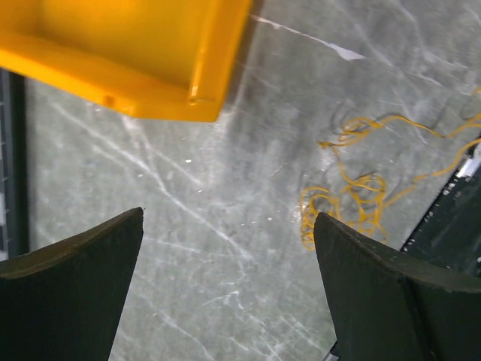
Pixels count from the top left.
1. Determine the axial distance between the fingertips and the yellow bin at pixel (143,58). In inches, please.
5.6 inches.
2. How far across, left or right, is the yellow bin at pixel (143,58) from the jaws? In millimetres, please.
Left: 73 millimetres.
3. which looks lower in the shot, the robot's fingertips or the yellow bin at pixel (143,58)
The robot's fingertips.
